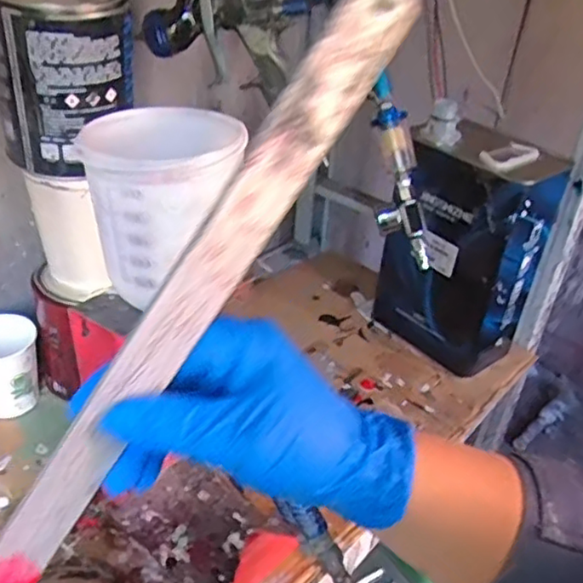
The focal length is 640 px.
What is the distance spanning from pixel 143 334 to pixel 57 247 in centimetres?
37.9

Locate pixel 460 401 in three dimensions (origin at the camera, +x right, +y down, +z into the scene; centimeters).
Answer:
(19.7, 12.9, 74.6)

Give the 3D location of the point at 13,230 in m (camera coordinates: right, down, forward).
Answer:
(-0.281, -0.061, 0.646)

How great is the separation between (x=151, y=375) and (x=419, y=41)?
42.91 inches

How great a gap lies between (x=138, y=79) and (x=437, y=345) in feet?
1.53

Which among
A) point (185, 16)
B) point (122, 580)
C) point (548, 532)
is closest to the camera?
point (548, 532)

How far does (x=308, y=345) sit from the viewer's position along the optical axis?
0.81 m

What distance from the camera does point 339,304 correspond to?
0.89 meters

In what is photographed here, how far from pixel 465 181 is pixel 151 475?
23.44 inches

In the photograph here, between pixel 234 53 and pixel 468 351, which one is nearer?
pixel 234 53

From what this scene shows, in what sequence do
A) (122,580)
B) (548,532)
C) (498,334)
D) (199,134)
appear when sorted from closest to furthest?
1. (548,532)
2. (199,134)
3. (122,580)
4. (498,334)

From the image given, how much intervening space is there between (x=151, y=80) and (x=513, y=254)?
0.44 meters

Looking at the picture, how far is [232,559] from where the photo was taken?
54.0 cm

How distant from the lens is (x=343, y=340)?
0.83m

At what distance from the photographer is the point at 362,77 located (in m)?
0.25

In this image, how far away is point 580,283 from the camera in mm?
1517

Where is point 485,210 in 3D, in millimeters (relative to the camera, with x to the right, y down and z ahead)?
(228, -95, 757)

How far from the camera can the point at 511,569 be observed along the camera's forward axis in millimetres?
323

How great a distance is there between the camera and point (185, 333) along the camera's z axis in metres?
0.26

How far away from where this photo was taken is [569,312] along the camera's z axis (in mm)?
1556

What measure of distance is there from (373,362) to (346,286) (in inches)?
6.48

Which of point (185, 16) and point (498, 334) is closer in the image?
point (185, 16)

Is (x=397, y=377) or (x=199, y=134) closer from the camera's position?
(x=199, y=134)
